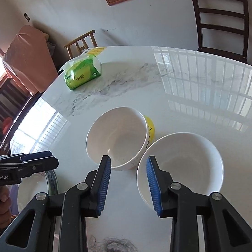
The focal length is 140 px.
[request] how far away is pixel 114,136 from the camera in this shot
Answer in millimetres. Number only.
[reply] 282
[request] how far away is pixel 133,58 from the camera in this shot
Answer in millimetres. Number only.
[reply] 445
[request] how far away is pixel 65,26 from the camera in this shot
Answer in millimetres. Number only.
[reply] 1341
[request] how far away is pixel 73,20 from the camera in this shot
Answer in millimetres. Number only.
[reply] 1189
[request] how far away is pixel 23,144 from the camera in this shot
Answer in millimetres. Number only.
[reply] 474
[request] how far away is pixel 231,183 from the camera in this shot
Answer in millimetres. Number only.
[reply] 162
